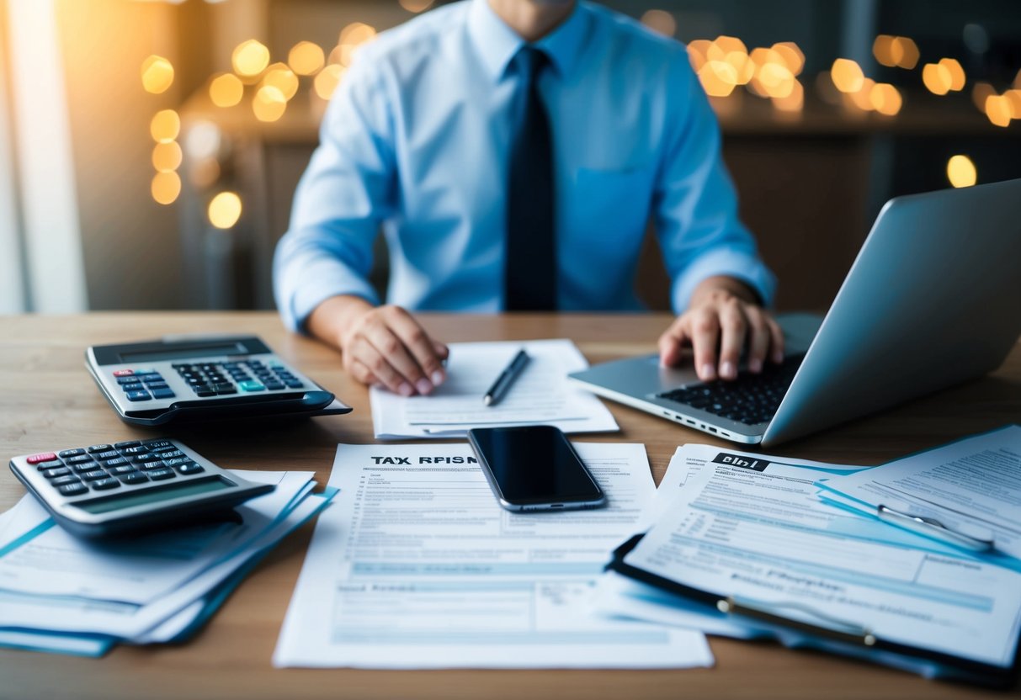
### Let's figure out how wide the smartphone is. A rough figure will do.
Approximately 6 cm

### Need the farther of the rolled shirt sleeve near [338, 203] and the laptop keyboard from the camera.
The rolled shirt sleeve

### What is the length of the black calculator near [130, 485] at its widest or tallest, whichever is longer? A rough figure will do.
Approximately 16 cm

